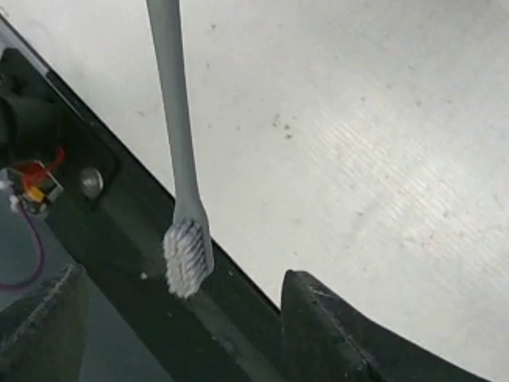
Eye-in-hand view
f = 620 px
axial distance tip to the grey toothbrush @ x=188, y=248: 20 millimeters
